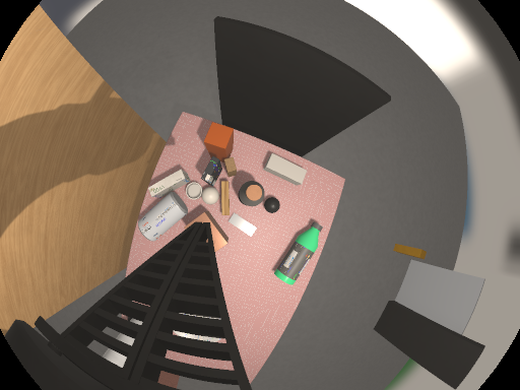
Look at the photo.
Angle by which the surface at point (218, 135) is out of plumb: 90 deg
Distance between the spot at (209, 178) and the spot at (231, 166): 0.059 m
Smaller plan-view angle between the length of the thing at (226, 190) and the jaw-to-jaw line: 88 deg
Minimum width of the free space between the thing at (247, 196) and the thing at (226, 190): 0.022 m
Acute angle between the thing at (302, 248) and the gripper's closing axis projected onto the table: 57 deg
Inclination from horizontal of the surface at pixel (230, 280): 0 deg
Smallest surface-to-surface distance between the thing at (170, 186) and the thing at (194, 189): 0.008 m
